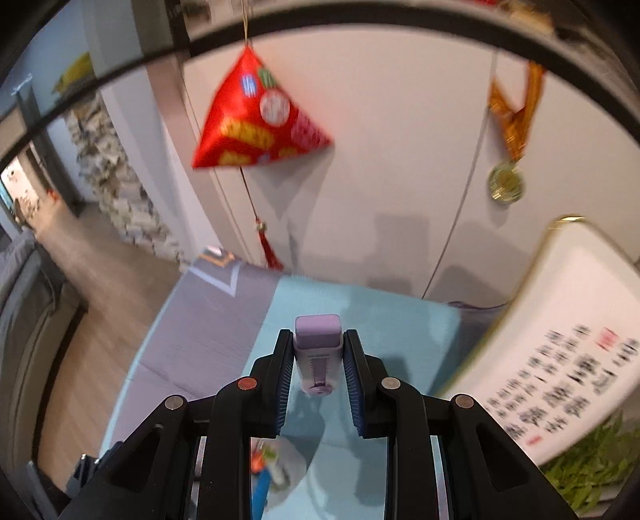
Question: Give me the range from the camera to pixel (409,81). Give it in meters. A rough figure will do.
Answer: 0.24

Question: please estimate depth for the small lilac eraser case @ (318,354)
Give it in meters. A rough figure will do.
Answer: 0.11

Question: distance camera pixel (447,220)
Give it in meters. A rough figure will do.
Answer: 0.41

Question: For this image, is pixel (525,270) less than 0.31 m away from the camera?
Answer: nope

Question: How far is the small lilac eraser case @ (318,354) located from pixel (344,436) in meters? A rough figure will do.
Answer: 0.17

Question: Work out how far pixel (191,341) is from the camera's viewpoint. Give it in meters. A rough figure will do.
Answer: 0.30

